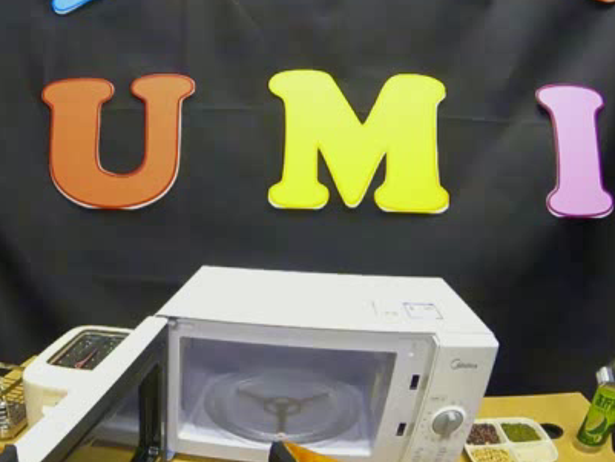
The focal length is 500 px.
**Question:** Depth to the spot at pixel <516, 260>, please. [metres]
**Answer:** 0.884

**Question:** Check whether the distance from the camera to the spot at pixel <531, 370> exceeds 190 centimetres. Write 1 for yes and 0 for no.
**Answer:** 0

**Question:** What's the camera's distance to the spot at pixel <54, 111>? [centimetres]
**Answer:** 80.9

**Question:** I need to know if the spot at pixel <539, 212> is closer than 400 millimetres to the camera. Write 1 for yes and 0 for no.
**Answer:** 0

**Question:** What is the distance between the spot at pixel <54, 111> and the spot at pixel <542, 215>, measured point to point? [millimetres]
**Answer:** 958

